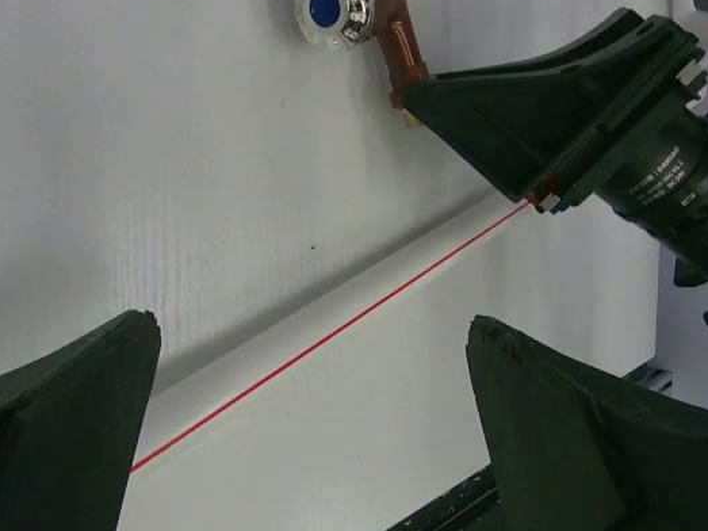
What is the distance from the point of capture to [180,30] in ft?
0.719

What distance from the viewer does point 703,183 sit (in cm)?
26.7

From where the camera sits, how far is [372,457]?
32.3 centimetres

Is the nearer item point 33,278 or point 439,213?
point 33,278

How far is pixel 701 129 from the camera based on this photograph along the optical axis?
0.265m

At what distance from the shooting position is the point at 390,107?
315 millimetres

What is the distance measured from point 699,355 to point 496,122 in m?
0.608

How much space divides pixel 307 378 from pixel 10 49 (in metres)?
0.196

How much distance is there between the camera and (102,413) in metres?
0.109

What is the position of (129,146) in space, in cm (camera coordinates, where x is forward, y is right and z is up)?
(20.7, -9.0, 4.7)

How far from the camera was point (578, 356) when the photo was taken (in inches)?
20.74

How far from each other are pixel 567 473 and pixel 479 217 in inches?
11.37

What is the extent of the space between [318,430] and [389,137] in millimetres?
172

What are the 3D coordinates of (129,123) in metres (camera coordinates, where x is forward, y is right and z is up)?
(0.206, -0.090, 0.056)

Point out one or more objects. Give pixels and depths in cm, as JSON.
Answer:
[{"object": "reddish-brown metal tap", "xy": [390, 37], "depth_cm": 26.9}]

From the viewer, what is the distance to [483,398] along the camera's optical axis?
137mm

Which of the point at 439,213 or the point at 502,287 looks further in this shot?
the point at 502,287

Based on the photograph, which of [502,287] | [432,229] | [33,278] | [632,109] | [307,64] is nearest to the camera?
[33,278]
